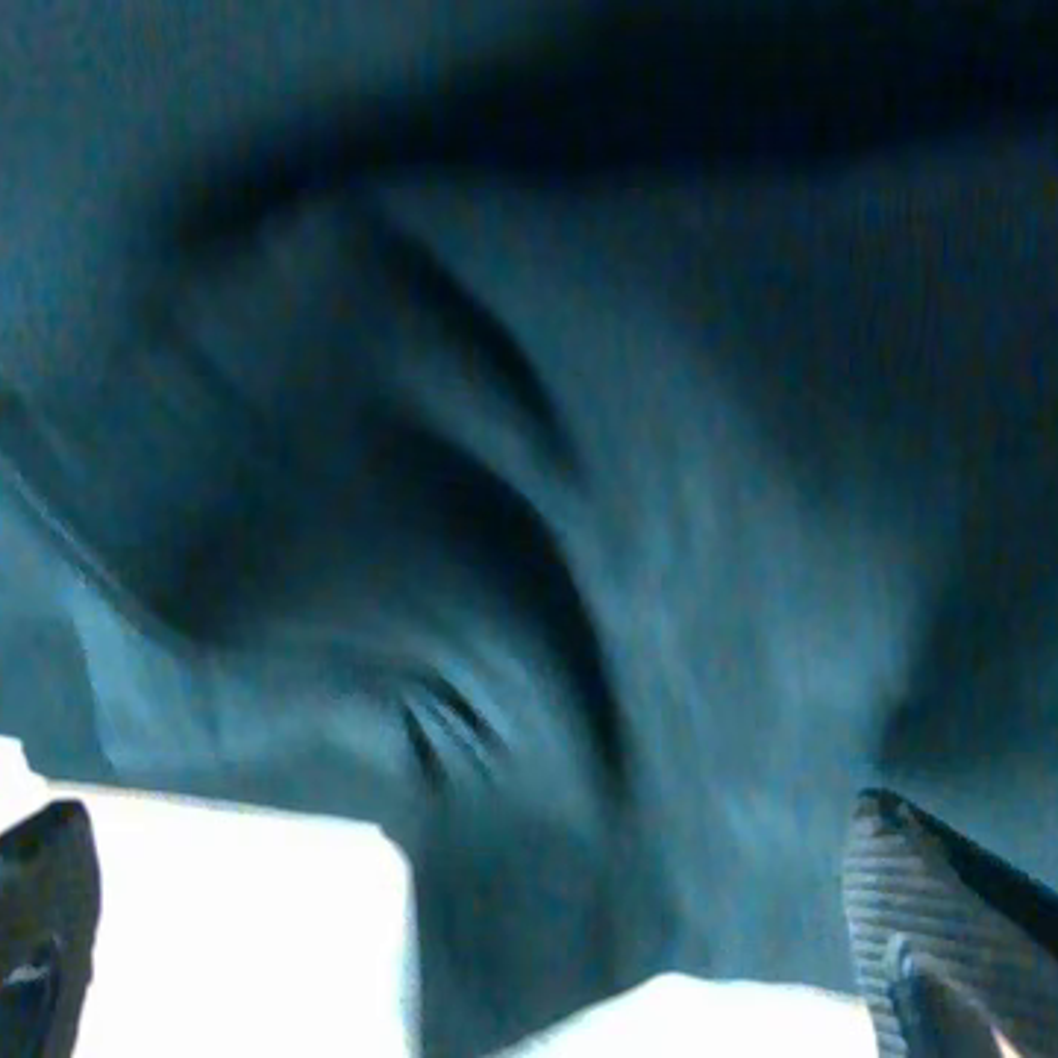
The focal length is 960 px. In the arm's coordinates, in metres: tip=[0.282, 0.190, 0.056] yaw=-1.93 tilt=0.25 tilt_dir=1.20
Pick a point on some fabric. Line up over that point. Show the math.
Fabric: at (671, 421)
Going straight down, the gripper lands at: (563, 592)
Error right in the picture ~ 0.013 m
Error up in the picture ~ 0.030 m
Picture right, in the arm's axes = (cos(yaw), sin(yaw)) = (cos(-1.93), sin(-1.93)) = (-0.352, -0.936)
Picture up, in the arm's axes = (-sin(yaw), cos(yaw)) = (0.936, -0.352)
Move = error right * picture right + error up * picture up = 0.013 * (-0.352, -0.936) + 0.030 * (0.936, -0.352) = (0.024, -0.023) m
Goal = tip + move = (0.282, 0.190) + (0.024, -0.023) = (0.306, 0.167) m
Distance to move = sqrt(0.024**2 + (-0.023)**2) = 0.033 m
Lined up before the move (within 0.02 m)? 0.033 >= 0.02, so no
